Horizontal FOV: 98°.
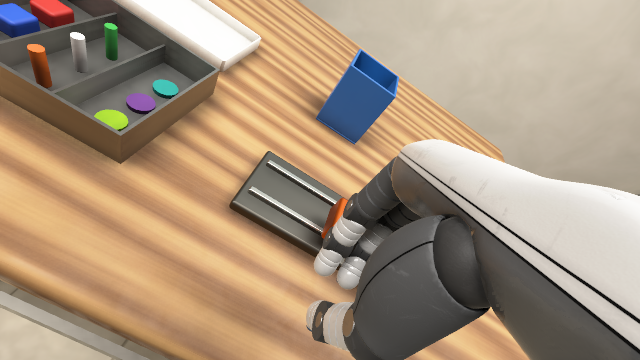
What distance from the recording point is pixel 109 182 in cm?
31.2

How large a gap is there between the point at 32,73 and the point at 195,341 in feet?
1.215

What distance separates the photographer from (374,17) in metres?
2.221

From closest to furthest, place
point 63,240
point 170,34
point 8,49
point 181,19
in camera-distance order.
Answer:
point 63,240, point 8,49, point 170,34, point 181,19

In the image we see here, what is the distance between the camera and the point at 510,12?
1.975m

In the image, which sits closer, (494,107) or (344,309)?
(344,309)

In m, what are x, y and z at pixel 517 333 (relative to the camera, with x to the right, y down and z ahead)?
(0.053, 0.041, 0.075)

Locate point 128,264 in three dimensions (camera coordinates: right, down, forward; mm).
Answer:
(-190, 84, 277)

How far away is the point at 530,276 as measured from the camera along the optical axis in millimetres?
69

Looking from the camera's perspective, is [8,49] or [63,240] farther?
[8,49]

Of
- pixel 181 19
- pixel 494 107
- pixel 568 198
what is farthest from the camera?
pixel 494 107

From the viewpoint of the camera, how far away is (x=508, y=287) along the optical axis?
0.242 ft

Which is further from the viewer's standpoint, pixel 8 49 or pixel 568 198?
pixel 8 49

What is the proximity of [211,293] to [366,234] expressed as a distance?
183mm

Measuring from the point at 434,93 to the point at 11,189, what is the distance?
2.679m

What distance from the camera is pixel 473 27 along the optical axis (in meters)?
2.089

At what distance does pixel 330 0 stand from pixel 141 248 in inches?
97.23

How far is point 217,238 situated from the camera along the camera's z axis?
0.335 metres

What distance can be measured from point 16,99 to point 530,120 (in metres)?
3.026

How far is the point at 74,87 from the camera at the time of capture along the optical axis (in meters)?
0.323

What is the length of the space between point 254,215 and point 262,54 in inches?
16.69

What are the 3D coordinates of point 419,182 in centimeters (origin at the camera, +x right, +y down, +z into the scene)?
(4.6, 0.1, 12.9)

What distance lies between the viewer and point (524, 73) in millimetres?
2189
